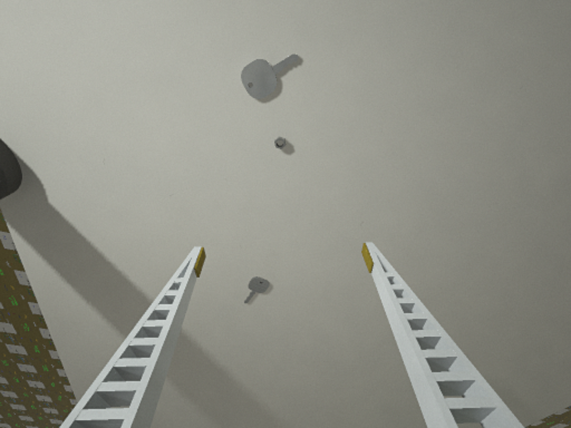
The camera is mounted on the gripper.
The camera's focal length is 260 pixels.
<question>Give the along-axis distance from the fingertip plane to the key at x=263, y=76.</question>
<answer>The key at x=263, y=76: 5.3 inches.</answer>
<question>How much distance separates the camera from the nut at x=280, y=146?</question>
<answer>Around 9.5 inches.</answer>
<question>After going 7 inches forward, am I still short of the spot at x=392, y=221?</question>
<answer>Nope</answer>
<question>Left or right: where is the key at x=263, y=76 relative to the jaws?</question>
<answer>Hmm, left.</answer>
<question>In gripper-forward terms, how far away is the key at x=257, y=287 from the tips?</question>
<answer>Roughly 5.1 inches.</answer>
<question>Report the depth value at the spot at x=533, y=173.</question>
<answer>The depth is 10.1 inches.</answer>
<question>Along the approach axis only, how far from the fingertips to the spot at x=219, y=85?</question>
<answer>Approx. 5.4 inches.</answer>
